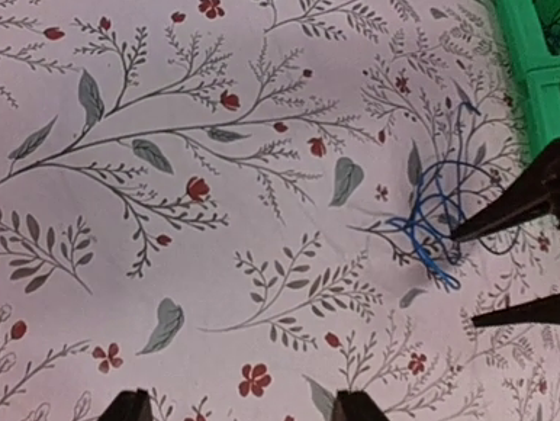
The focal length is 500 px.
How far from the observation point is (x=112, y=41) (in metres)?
0.226

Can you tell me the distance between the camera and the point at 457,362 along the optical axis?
0.289 meters

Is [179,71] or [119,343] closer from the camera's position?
[119,343]

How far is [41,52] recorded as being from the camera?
206 millimetres

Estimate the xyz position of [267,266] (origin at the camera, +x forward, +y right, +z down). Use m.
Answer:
(0.239, -0.006, 0.027)

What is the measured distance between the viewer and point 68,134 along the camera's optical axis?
8.06 inches

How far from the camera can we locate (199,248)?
224 mm

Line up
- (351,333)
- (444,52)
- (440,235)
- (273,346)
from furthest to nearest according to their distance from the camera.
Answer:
(444,52)
(440,235)
(351,333)
(273,346)

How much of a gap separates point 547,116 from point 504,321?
0.699 ft

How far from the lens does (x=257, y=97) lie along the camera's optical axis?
26.2 cm

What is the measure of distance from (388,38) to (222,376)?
252 mm

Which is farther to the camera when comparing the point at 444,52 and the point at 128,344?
the point at 444,52

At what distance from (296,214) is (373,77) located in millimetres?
118

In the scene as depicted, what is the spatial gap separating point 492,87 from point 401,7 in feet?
0.355

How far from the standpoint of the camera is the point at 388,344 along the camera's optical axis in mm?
265

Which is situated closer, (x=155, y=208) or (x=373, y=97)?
(x=155, y=208)

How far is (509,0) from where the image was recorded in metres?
0.399

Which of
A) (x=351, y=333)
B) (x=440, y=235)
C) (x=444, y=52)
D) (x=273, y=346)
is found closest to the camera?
(x=273, y=346)

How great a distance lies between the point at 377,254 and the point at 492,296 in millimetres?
108

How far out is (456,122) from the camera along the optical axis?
34.8 centimetres

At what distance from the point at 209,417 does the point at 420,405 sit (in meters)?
0.128

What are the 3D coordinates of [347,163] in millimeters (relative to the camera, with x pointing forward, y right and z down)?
(282, 39, -27)

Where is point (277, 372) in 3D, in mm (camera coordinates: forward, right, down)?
(228, 0, 77)
